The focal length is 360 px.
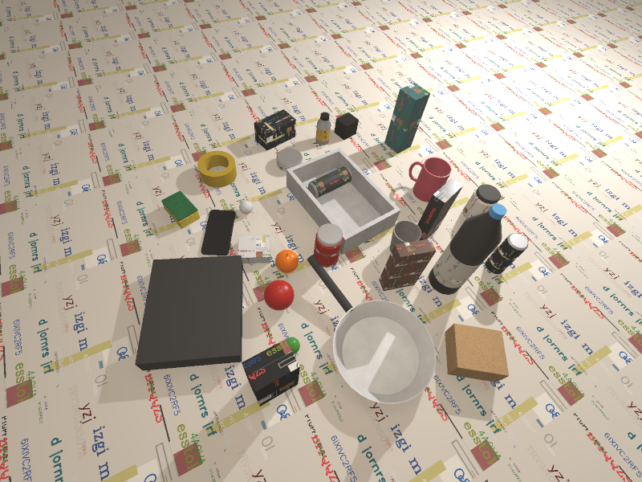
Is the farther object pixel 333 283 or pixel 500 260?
pixel 500 260

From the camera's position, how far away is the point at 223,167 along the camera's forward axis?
1162 millimetres

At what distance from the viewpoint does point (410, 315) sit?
2.885ft

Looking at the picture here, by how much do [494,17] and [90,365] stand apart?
2416mm

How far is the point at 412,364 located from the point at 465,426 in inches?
6.52

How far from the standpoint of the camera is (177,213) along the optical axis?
3.259 ft

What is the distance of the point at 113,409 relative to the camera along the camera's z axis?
29.39 inches

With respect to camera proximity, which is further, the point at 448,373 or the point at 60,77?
the point at 60,77

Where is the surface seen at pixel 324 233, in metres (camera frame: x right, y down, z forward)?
(0.009, -0.019, 0.901)

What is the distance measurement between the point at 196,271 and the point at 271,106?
76.9cm

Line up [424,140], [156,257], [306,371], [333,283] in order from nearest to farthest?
[306,371] < [333,283] < [156,257] < [424,140]

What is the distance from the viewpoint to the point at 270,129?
3.845 ft

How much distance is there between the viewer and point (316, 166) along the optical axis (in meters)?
1.131

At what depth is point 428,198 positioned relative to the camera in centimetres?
113.5

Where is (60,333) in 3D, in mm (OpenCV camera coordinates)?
(-603, 215, 824)

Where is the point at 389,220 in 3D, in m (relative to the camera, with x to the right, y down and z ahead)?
(0.199, -0.059, 1.031)

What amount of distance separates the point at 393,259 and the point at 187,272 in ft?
1.663

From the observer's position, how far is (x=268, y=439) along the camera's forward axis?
739 millimetres

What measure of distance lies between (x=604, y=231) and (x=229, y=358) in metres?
1.200

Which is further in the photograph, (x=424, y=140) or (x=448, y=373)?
(x=424, y=140)

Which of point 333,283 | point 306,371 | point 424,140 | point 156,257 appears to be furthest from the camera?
point 424,140

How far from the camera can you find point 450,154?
4.230ft

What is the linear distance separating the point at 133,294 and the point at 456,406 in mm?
817
